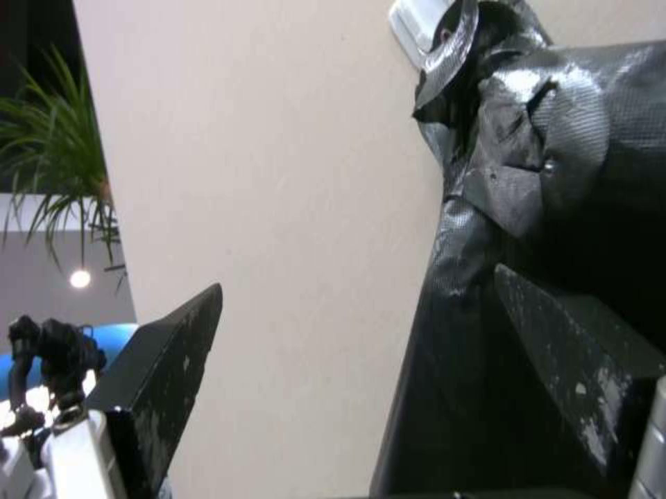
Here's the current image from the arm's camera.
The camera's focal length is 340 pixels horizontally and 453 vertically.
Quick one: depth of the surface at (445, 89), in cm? I'd estimate 13.7 centimeters.
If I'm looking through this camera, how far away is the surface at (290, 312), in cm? I'd estimate 26.9 centimeters.
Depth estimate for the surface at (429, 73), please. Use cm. The surface at (429, 73) sits about 15.0 centimeters away.
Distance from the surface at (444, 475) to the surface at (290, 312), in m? I'd say 0.157 meters.
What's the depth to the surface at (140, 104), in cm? I'd say 49.9 centimeters.
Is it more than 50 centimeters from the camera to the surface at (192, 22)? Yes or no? No.
